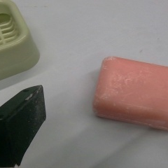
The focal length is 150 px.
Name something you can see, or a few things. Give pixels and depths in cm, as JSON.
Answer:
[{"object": "soap", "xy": [140, 93], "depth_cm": 11.5}]

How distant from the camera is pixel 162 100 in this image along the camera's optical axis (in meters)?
0.112

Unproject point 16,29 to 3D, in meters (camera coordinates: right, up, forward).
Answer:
(-0.070, 0.057, 0.164)

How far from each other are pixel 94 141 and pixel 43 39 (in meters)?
0.133

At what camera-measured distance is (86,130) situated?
5.00 inches

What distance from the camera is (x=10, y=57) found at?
14.4cm

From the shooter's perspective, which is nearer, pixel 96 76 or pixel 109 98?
pixel 109 98

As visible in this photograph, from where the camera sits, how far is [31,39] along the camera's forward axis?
152 millimetres

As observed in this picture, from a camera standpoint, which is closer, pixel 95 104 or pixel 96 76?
pixel 95 104

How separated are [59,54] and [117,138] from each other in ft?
0.353

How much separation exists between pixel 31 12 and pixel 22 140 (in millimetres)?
198

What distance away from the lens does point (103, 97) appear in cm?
11.5

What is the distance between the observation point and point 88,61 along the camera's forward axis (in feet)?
0.551

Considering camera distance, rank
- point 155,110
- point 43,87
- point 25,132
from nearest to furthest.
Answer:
point 25,132, point 155,110, point 43,87

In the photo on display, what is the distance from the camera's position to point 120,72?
126 millimetres

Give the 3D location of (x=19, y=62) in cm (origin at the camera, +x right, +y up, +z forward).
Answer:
(-6.2, 2.1, 15.1)

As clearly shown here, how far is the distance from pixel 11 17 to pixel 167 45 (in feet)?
0.616

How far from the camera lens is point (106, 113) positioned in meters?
0.119
